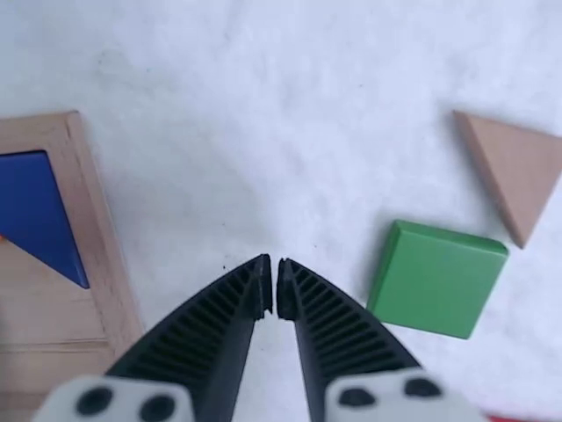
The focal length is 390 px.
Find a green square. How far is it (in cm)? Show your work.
Position in the image: (437, 277)
Edges: (376, 267), (490, 292)
Size in the image = sqrt((490 - 376)^2 + (292 - 267)^2) = 117 px
Physical size: about 3.6 cm
Distance = focal length * physical size / size in the image = 390 * 3.6 / 117 = 12.0 cm
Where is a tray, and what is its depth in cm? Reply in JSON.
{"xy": [92, 237], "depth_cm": 12.8}
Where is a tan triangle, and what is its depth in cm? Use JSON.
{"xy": [514, 171], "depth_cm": 11.6}
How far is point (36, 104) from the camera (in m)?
0.120
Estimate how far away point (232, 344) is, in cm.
9.8
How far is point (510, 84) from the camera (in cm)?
11.3
